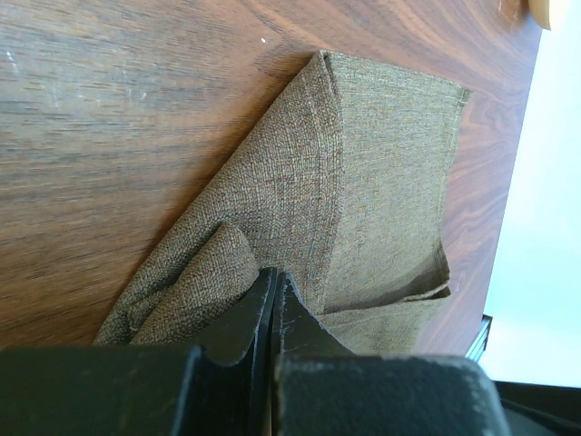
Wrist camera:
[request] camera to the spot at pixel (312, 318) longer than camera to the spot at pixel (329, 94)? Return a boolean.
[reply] False
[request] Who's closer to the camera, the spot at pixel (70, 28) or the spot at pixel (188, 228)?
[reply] The spot at pixel (70, 28), I think.
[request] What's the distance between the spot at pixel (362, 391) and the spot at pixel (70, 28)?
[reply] That's roughly 9.8 cm.
